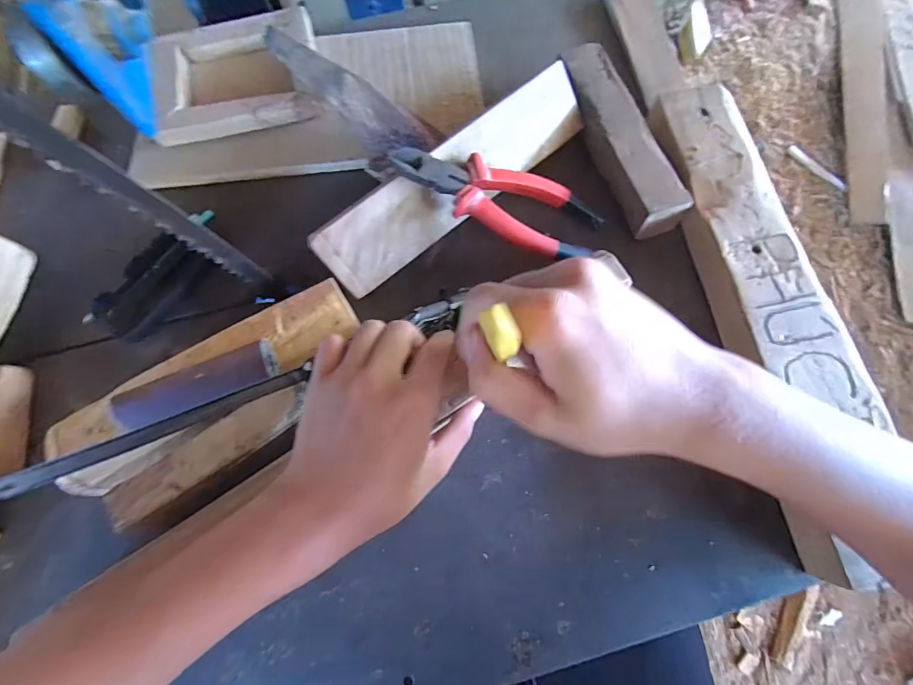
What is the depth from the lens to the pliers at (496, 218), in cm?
32.7
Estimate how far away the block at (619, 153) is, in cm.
36.9
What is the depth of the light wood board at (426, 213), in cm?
33.6
